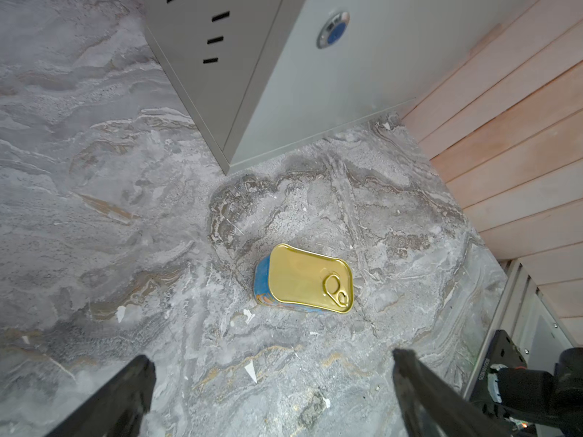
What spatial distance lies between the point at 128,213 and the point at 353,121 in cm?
38.7

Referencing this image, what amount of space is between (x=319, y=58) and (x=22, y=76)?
0.967ft

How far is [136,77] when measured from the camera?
291mm

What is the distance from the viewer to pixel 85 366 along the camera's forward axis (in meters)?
0.177

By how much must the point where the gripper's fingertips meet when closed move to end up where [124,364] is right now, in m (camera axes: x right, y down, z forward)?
(-0.130, 0.061, 0.098)

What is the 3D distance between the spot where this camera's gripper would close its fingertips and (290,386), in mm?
193

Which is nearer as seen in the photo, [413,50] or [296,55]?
[296,55]

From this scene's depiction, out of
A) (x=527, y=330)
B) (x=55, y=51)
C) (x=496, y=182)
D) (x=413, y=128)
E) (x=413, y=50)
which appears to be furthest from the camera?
(x=413, y=128)

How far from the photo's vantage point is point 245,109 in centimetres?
23.2

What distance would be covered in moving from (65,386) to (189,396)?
94mm

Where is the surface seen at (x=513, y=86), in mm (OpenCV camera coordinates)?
(420, -234, 512)

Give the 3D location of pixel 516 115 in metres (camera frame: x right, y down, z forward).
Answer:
(0.437, -0.187, 0.525)

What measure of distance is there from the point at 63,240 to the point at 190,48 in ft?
0.707

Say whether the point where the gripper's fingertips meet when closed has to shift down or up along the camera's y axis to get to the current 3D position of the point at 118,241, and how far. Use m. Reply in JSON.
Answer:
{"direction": "up", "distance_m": 0.032}

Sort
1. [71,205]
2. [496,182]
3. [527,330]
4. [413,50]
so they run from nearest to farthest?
[71,205], [413,50], [527,330], [496,182]

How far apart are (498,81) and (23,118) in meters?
0.744

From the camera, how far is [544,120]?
0.503m

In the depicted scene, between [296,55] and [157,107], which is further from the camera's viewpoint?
[157,107]

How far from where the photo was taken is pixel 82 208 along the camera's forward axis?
0.214 m

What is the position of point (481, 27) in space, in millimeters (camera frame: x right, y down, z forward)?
(313, -296, 445)

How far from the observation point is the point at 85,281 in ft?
0.645

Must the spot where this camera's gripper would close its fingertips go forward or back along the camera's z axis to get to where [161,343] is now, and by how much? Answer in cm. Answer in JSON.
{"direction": "forward", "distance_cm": 11.6}

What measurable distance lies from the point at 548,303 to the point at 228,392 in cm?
73.2

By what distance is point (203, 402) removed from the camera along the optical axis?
209mm

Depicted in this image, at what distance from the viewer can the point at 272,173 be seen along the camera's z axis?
1.119 ft

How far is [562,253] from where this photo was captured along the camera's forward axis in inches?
21.78
